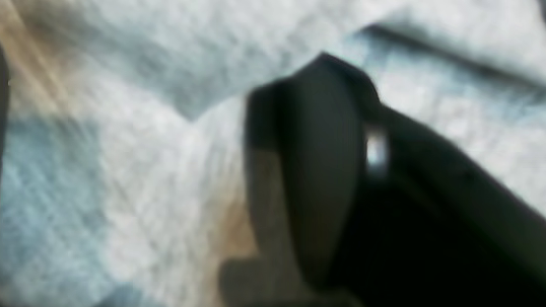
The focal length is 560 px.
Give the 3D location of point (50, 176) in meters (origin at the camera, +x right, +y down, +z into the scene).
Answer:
(-0.040, 0.004, 0.095)

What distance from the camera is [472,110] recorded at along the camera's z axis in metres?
0.117

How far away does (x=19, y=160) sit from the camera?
94 millimetres

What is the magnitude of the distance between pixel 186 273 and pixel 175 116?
29 millimetres

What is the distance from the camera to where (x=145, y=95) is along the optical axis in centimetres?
9.9

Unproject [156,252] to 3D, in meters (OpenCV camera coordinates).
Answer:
(-0.021, 0.018, 0.101)

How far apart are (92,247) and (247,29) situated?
0.048 meters

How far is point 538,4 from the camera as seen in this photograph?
114 millimetres

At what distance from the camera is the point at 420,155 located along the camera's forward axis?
0.081 meters

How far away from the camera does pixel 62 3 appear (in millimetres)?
92

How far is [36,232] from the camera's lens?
95 mm

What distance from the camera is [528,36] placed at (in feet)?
0.371

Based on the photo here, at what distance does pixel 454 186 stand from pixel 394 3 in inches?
1.59

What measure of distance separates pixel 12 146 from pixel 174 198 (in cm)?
3.1

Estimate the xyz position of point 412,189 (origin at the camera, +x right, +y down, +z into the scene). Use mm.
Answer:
(17, 5, 78)

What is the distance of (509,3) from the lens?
0.368 ft

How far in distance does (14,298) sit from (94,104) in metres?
0.039

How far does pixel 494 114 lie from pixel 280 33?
4.6 centimetres
